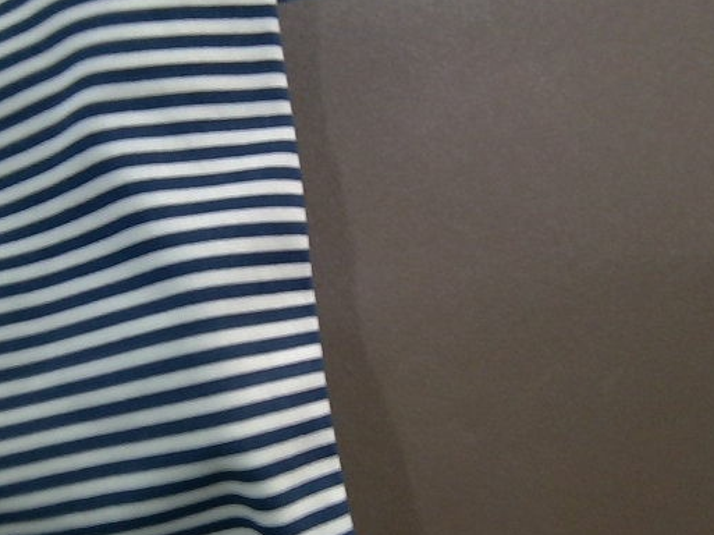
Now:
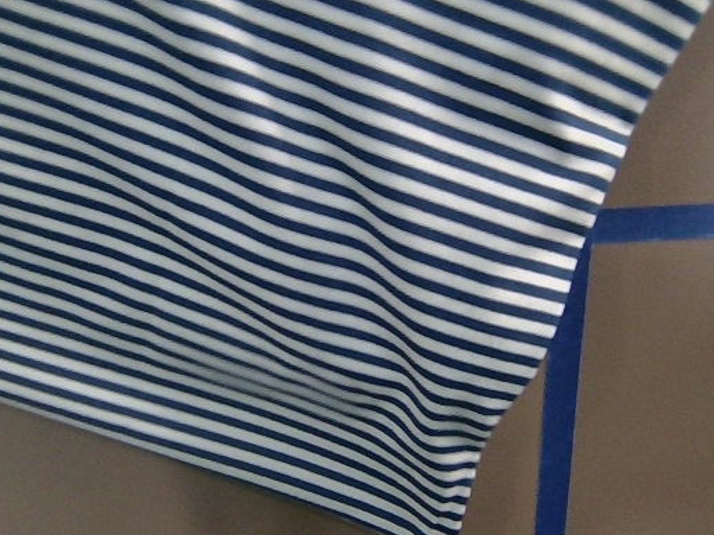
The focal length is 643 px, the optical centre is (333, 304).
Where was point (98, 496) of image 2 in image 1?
out of view
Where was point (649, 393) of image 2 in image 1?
out of view
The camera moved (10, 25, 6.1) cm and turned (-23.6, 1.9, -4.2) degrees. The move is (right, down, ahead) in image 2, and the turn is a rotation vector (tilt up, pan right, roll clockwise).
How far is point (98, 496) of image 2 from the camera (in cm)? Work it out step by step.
Same point in image 1: out of view, so can't triangulate
Depth by eye ≈ 23.3 cm
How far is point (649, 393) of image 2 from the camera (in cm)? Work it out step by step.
Same point in image 1: out of view, so can't triangulate
Depth by eye ≈ 19.9 cm
